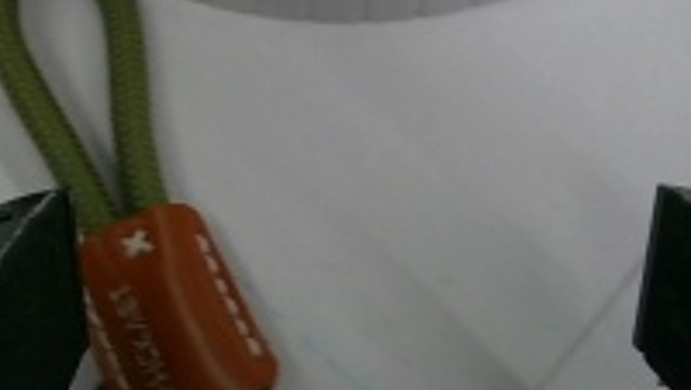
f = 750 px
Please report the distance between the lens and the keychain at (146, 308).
It's about 0.11 m away.
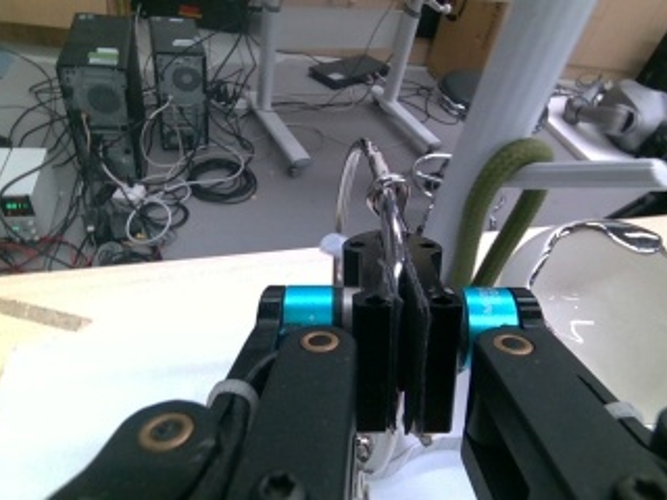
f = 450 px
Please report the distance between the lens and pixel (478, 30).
It's about 2.01 m away.
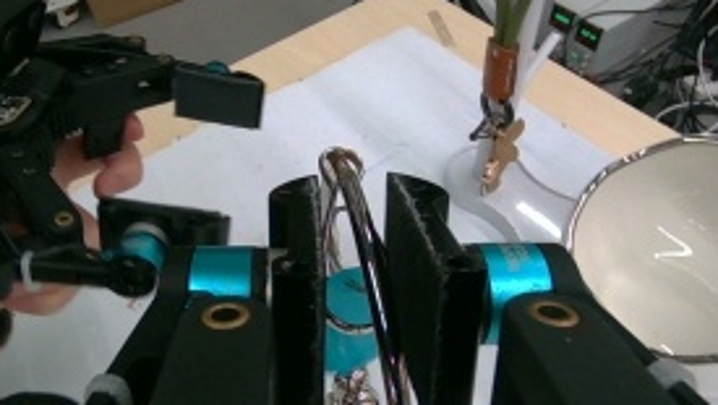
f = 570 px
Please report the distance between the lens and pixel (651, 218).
It's about 0.36 m away.
